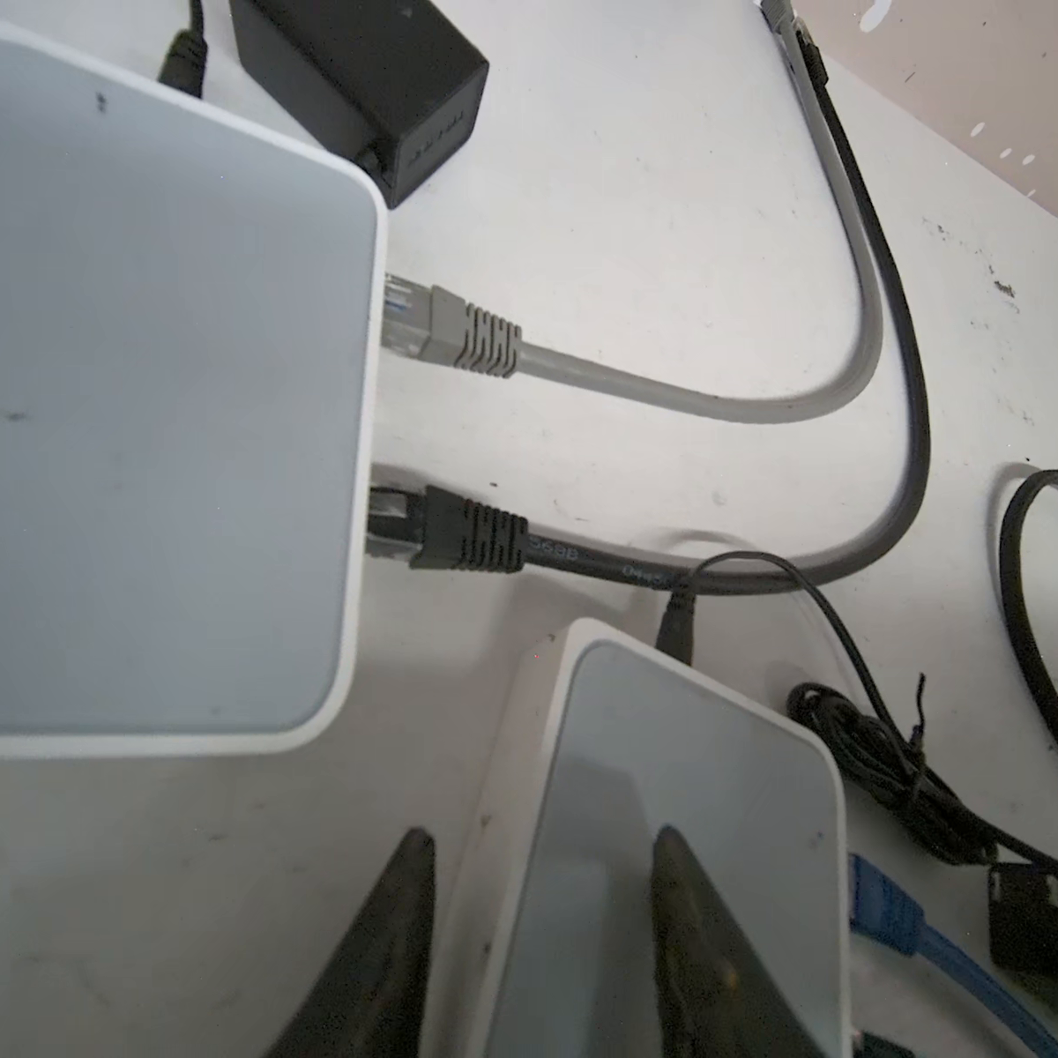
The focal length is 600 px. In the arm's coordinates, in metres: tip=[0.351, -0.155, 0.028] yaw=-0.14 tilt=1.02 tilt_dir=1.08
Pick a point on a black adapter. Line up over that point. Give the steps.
Black adapter: at (372, 71)
Spot straight below the gripper: (537, 859)
Error right in the image ≈ -0.046 m
Error up in the image ≈ 0.147 m
Image right, in the arm's axes = (cos(yaw), sin(yaw)) = (cos(-0.14), sin(-0.14)) = (0.990, -0.140)
Image up, in the arm's axes = (-sin(yaw), cos(yaw)) = (0.140, 0.990)
Move = error right * image right + error up * image up = -0.046 * (0.990, -0.140) + 0.147 * (0.140, 0.990) = (-0.025, 0.152) m
Goal = tip + move = (0.351, -0.155) + (-0.025, 0.152) = (0.326, -0.003) m
Distance to move = sqrt((-0.025)^2 + 0.152^2) = 0.154 m
Lined up before the move (within 0.02 m)? 0.154 >= 0.02, so no
